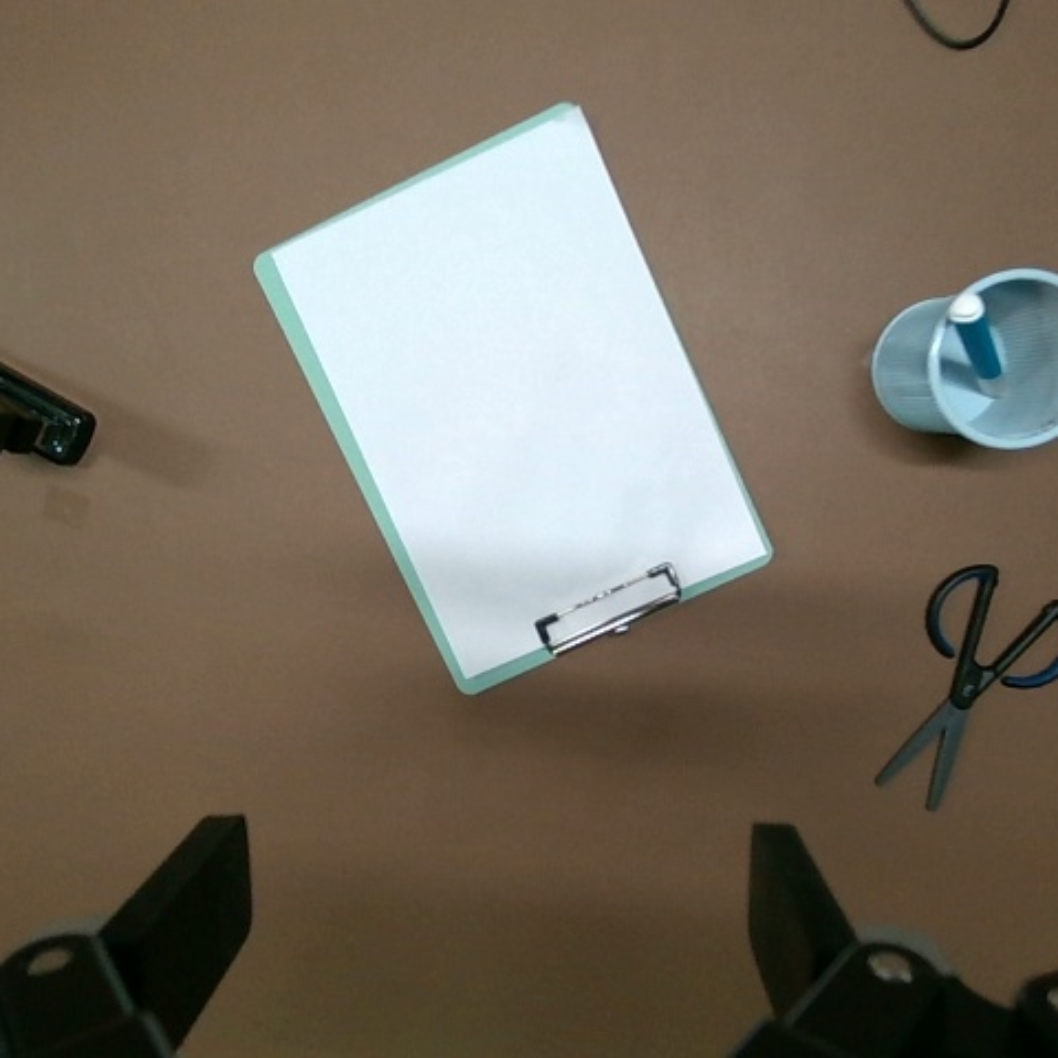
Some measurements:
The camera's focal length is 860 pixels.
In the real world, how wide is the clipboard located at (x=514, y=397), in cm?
Approx. 22cm.
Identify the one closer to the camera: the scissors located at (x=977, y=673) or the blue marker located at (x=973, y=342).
The blue marker.
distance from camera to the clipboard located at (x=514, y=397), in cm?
Approx. 53cm.
